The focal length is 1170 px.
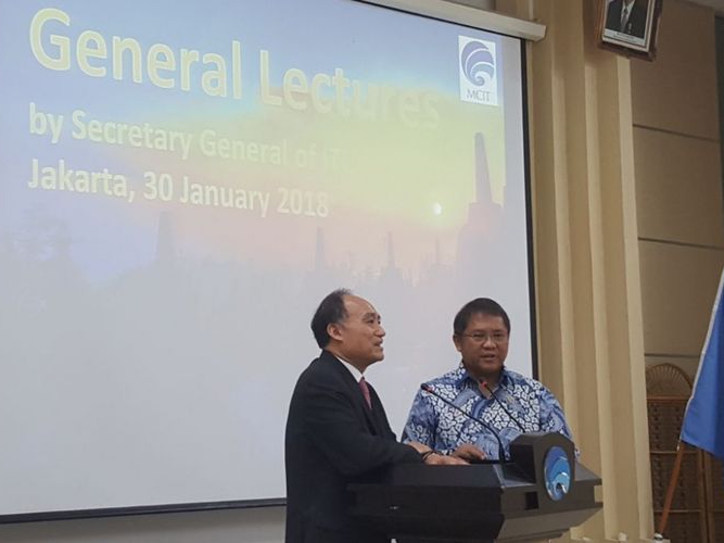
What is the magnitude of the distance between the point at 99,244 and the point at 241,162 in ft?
2.41

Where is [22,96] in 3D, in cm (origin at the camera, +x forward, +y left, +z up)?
(423, 123, 63)

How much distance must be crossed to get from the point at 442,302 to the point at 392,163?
2.25 feet

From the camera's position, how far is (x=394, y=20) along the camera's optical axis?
5.48 m

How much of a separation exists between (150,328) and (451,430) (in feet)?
5.35

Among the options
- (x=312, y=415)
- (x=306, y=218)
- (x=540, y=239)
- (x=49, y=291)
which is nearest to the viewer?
(x=312, y=415)

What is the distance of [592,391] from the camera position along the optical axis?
19.4 ft

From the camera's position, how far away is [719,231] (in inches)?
269

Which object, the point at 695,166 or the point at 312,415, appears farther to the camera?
the point at 695,166

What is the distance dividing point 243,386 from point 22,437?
0.94 m

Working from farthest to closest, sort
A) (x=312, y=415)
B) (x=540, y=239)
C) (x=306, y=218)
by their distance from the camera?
1. (x=540, y=239)
2. (x=306, y=218)
3. (x=312, y=415)

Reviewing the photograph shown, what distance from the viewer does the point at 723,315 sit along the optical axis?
576 centimetres

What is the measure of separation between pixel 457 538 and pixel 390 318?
9.34 feet

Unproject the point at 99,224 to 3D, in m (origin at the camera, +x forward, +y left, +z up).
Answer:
(4.36, 0.98, 0.18)

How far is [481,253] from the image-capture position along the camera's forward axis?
5646mm

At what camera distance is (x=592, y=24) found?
608cm

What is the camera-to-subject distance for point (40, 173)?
4.22 metres

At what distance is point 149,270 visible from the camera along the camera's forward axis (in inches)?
177

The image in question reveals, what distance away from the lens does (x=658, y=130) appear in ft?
21.7

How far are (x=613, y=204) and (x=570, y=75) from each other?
71 centimetres

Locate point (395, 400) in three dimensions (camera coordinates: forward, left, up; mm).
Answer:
(5204, -149, -571)

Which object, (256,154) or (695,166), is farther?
(695,166)
